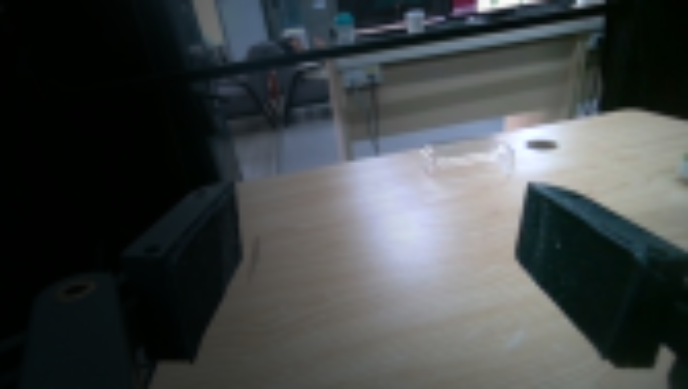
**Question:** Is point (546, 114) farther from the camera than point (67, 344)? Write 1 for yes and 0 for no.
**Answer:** 1

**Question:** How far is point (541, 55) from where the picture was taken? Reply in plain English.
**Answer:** From the lens, point (541, 55) is about 140.6 cm away.

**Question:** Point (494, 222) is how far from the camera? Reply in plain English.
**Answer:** The distance between the camera and point (494, 222) comes out to 43.2 cm.

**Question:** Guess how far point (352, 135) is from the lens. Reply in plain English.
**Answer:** Seen from the camera, point (352, 135) lies at a depth of 149.4 cm.

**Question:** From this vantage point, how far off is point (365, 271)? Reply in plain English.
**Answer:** The distance between the lens and point (365, 271) is 38.9 cm.

